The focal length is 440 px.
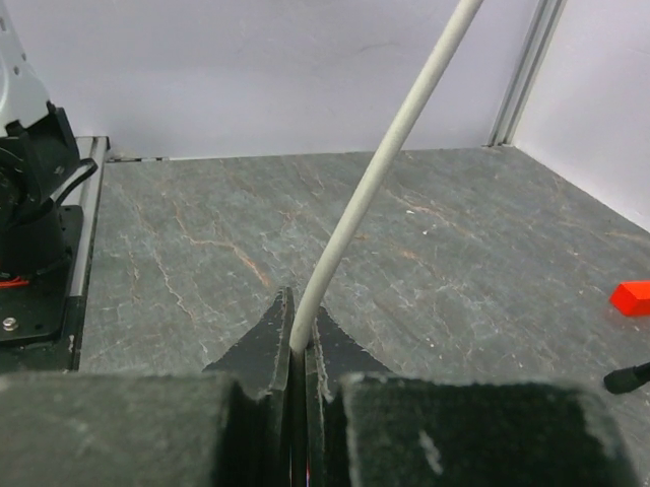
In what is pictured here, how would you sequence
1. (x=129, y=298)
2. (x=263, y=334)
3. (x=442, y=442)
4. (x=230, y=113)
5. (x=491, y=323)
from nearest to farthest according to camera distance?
(x=442, y=442) < (x=263, y=334) < (x=129, y=298) < (x=491, y=323) < (x=230, y=113)

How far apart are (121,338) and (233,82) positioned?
0.46 meters

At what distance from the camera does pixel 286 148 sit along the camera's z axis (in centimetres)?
76.4

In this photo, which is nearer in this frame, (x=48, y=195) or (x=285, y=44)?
(x=48, y=195)

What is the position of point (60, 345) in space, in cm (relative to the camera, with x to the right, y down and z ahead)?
(-21.2, 8.2, 33.9)

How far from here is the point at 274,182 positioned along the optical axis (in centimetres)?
60.6

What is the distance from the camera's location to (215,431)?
0.03 meters

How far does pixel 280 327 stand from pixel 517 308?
40.5 centimetres

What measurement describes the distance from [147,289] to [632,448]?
1.373ft

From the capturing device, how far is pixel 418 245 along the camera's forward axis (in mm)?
522

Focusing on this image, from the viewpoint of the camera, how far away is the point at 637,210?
0.65 m

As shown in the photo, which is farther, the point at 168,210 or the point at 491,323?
the point at 168,210

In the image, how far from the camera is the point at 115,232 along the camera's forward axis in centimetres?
46.8

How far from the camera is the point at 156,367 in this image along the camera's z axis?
1.107ft

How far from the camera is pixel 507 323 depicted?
433mm

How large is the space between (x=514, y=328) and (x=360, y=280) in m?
0.15

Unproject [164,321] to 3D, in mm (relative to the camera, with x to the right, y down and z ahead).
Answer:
(-141, 68, 376)
